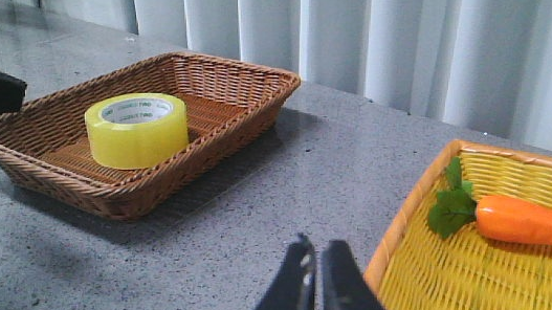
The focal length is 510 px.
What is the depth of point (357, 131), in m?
0.701
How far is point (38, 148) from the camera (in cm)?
59.6
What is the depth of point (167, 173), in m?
0.478
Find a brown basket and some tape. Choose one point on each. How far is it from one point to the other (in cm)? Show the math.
Brown basket: at (234, 122), depth ≈ 56.7 cm
Tape: at (137, 129), depth ≈ 54.9 cm
Gap in the image plane ≈ 10.0 cm
Depth gap = 56.7 - 54.9 = 1.8 cm
Straight-line distance = √(gap in the image plane² + depth gap²) = √(10.0² + 1.8²) = 10.2 cm
